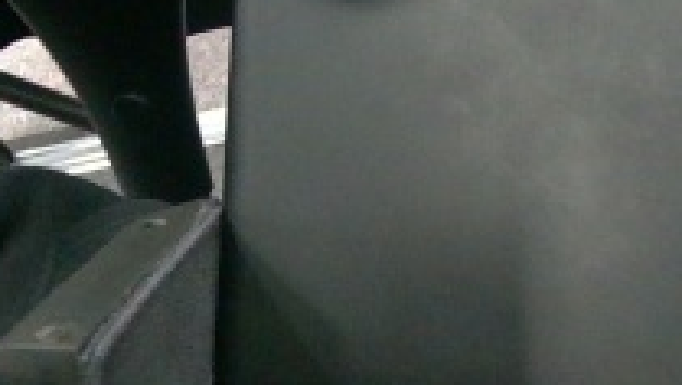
The estimated distance from the surface at (x=471, y=112) to the case at pixel (x=500, y=220) is 13 mm.
From where the picture was taken, the surface at (x=370, y=122) is about 84 mm away.
Relative to the camera, the case at pixel (x=500, y=220) sits at a depth of 80 mm.
Comparing how far the surface at (x=471, y=112) and the surface at (x=112, y=79) are from the camera, the farther is the surface at (x=112, y=79).
The surface at (x=370, y=122) and the surface at (x=128, y=37) are 382 mm apart.
